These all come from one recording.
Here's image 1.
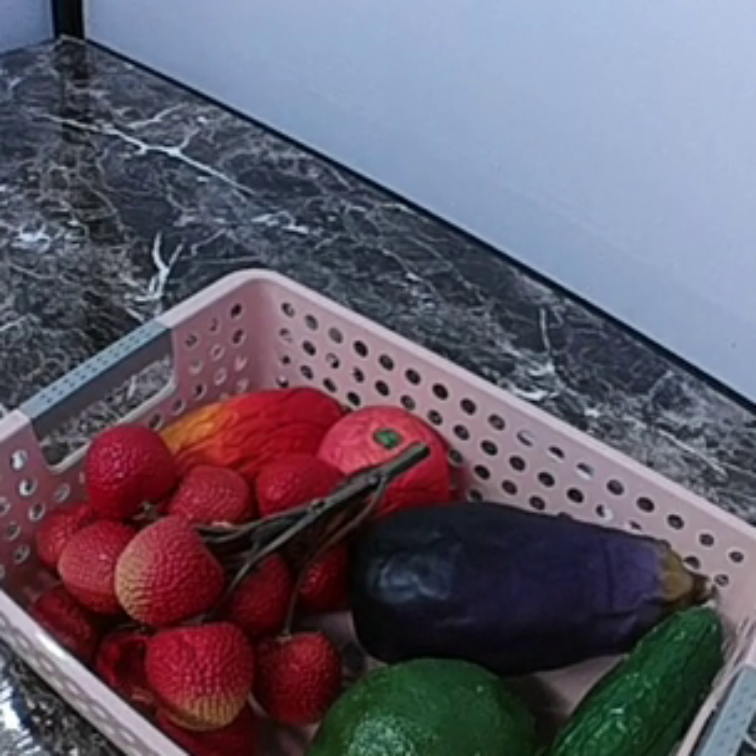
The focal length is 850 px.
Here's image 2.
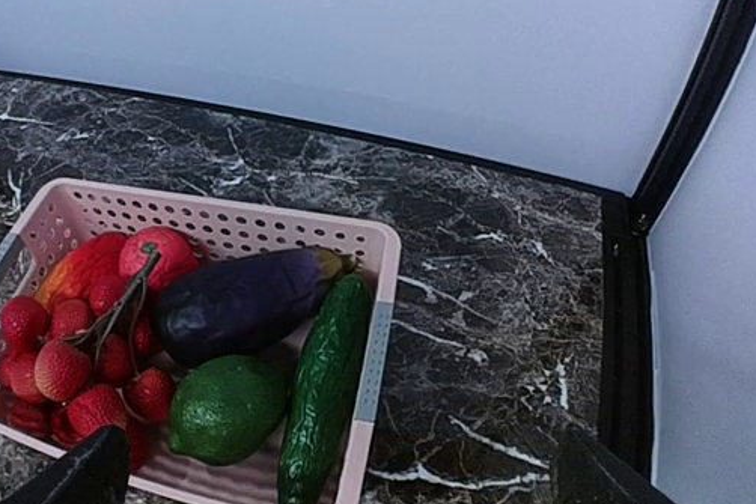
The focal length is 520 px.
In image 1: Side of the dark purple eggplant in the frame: right.
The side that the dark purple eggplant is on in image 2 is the left.
